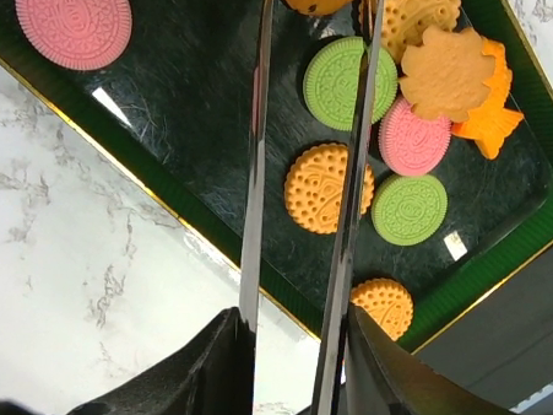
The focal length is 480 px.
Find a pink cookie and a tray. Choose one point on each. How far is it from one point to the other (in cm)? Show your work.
Pink cookie: at (71, 1), depth: about 19.5 cm
Tray: at (178, 89), depth: about 22.7 cm
Difference across the image: about 4.5 cm
Depth difference = 22.7 - 19.5 = 3.2 cm
Distance = sqrt(difference across the image^2 + depth difference^2) = sqrt(4.5^2 + 3.2^2) = 5.5 cm
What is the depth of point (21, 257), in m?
0.250
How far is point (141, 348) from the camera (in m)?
0.289
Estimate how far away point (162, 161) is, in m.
0.240
